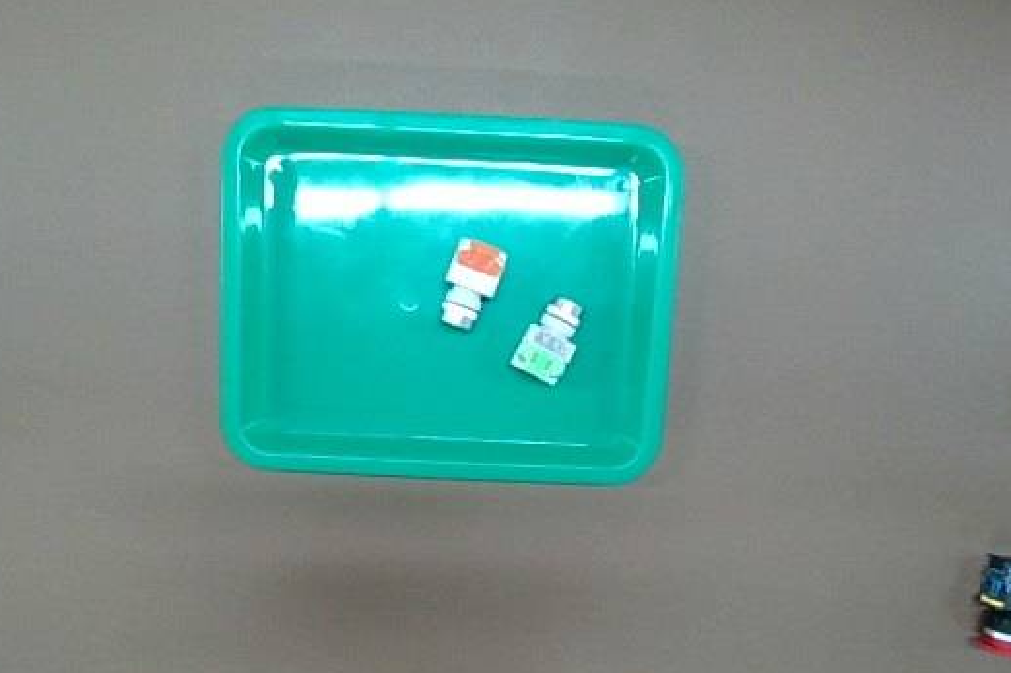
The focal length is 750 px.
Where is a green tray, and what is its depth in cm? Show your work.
Location: (348, 208)
Edge pixels: (223, 286), (671, 306)
Size in the image = sqrt((671 - 223)**2 + (306 - 286)**2) = 448 px
Real size ~ 32.7 cm
Depth = focal length * real size / size in the image = 750 * 32.7 / 448 = 54.7 cm
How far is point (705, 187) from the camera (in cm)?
56.6
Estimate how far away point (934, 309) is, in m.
0.58
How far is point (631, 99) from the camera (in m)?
0.56
